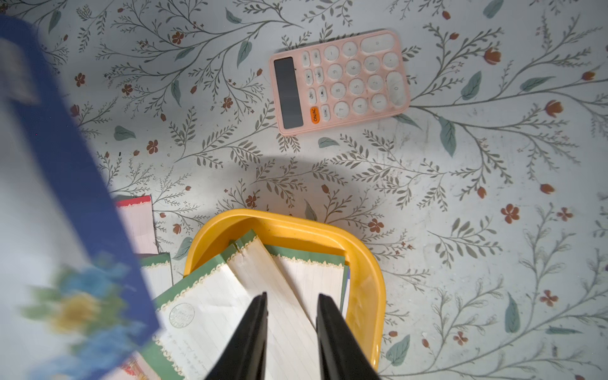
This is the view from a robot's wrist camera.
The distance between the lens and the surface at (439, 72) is 22.7 centimeters.
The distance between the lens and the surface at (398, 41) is 22.6 centimeters.
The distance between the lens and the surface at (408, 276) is 22.0 centimeters.
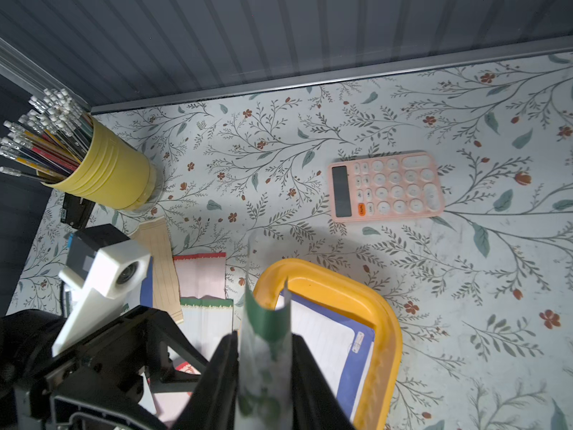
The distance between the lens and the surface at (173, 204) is 43.9 centimeters.
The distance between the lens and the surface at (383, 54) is 42.7 centimeters.
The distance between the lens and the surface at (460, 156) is 35.0 centimeters.
